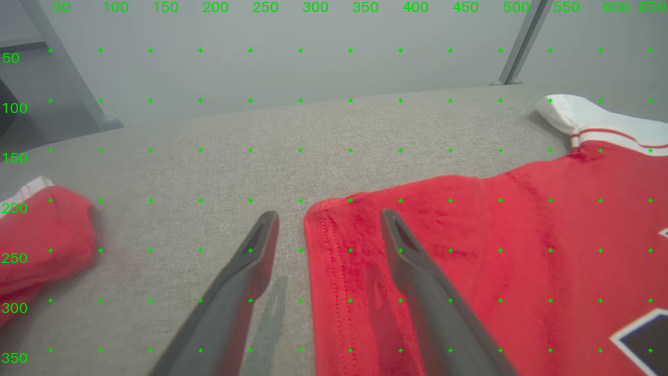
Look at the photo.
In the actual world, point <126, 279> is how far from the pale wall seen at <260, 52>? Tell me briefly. approx 46.3 centimetres
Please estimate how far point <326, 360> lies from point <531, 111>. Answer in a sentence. My estimate is 32.1 centimetres.
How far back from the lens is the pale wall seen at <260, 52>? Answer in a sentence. It's 49.2 centimetres away.
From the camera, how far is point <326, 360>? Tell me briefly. 11.3 centimetres.
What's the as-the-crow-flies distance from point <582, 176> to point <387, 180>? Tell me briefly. Looks like 14.8 centimetres.
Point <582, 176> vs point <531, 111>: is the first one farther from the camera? no
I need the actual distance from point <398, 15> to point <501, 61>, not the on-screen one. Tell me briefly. approx 33.0 centimetres
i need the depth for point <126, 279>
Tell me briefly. 14.4 centimetres from the camera.
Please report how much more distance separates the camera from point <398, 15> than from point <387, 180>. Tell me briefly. Roughly 31.0 centimetres.
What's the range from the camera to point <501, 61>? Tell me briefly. 64.4 centimetres, roughly.
